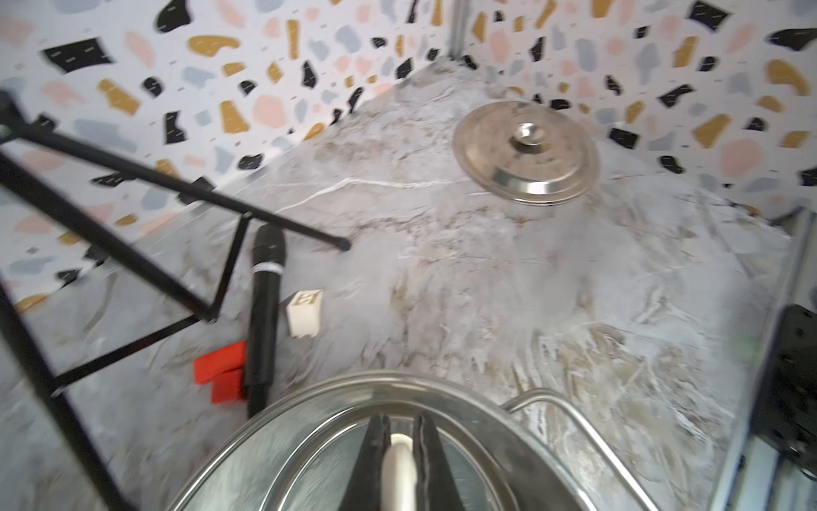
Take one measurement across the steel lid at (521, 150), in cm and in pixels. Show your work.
Physical size ≈ 26.5 cm
Edge pixels: (457, 127), (597, 177)
Size in the image = √((597 − 457)² + (177 − 127)²) = 149 px
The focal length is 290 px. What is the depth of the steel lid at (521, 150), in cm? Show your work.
Depth = focal length × physical size ÷ size in the image = 290 × 26.5 ÷ 149 = 51.6 cm
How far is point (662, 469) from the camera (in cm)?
30.4
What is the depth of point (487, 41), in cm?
66.7
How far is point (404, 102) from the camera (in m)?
0.603
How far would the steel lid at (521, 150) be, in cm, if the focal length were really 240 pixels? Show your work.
Depth = focal length × physical size ÷ size in the image = 240 × 26.5 ÷ 149 = 42.7 cm
